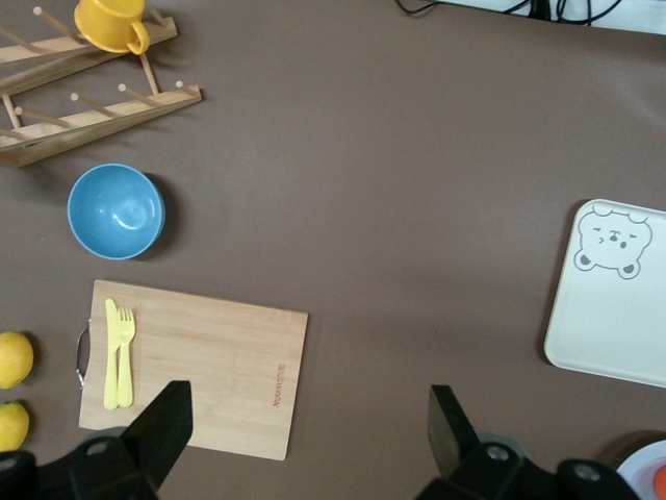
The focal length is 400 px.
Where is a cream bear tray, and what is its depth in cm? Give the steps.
Location: (607, 328)
Edges: (603, 375), (635, 206)
Span in the image = √((635 - 603)² + (375 - 206)²) = 172 px
True span ≈ 26.7 cm
Distance = focal length · true span / span in the image = 400 · 26.7 / 172 = 62.1 cm
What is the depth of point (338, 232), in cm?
61.9
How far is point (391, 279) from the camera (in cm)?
62.5
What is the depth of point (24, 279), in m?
0.625
